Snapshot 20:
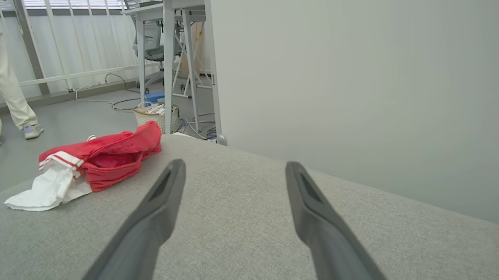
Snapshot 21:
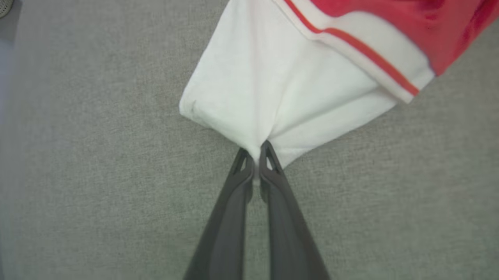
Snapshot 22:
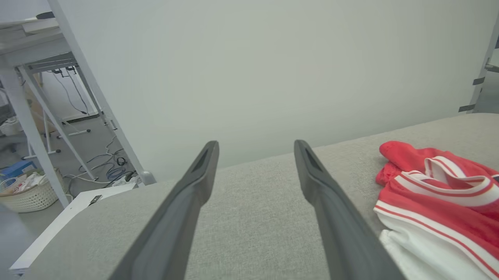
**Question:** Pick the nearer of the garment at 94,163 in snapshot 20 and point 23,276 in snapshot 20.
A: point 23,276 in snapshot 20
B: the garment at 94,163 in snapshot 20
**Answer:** A

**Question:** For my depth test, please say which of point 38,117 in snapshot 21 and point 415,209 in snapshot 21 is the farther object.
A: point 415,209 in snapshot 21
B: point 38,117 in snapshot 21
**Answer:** B

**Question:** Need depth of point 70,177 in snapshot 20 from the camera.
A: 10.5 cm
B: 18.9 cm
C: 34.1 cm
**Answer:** C

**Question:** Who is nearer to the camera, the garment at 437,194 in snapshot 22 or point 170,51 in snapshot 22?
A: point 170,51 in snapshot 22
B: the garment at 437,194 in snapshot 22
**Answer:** B

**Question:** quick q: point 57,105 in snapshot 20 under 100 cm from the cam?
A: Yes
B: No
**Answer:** B

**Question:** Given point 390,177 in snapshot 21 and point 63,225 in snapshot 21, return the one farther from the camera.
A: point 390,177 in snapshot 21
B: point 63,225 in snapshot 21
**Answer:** B

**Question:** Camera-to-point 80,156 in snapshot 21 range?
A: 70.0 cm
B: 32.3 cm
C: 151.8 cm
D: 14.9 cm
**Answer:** D

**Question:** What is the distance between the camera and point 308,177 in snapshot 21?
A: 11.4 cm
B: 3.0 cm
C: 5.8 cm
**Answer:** A

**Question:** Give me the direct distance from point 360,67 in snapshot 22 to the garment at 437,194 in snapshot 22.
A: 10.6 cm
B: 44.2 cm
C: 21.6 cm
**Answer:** B

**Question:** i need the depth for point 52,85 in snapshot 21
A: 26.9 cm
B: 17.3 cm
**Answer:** B

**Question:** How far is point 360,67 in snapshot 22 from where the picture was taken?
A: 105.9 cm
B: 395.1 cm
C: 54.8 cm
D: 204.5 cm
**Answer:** C

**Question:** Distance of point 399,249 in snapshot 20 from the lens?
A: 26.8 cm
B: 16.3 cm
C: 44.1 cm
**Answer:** A

